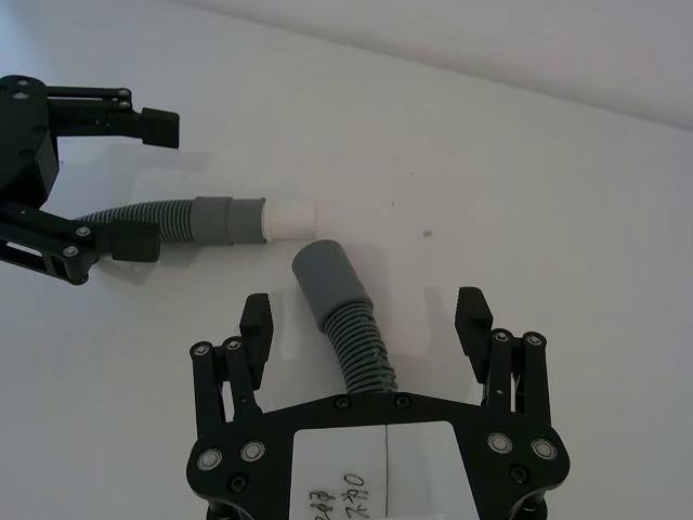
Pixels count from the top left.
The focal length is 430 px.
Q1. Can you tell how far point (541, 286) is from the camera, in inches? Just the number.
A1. 8.0

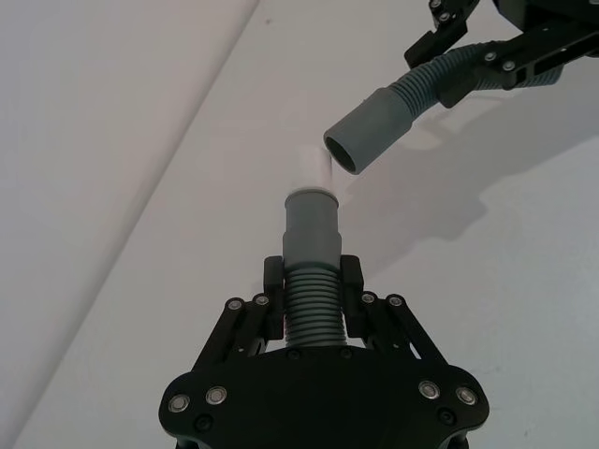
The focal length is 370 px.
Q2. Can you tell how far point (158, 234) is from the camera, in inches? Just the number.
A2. 10.4

